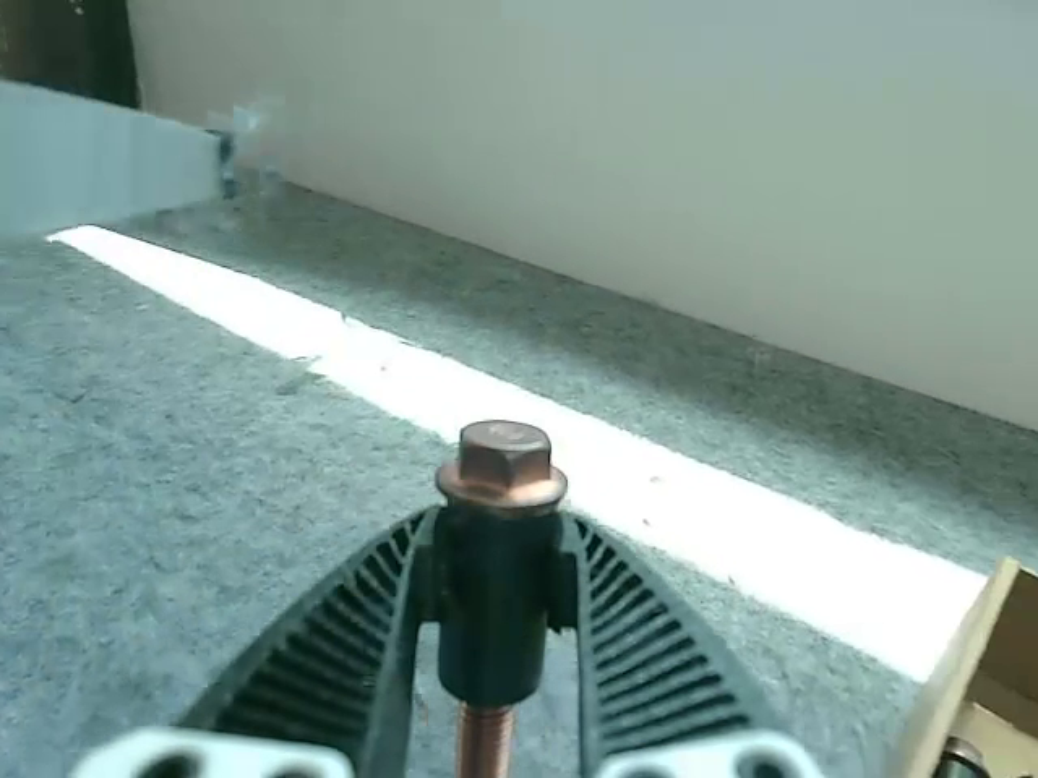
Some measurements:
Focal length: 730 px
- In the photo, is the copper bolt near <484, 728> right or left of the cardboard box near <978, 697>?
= left
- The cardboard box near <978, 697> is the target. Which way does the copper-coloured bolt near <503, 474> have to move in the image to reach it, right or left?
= right
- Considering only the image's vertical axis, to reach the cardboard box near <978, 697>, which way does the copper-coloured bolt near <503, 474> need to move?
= down
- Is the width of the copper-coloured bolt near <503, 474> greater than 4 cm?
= no
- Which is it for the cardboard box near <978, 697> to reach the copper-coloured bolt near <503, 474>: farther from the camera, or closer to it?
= closer
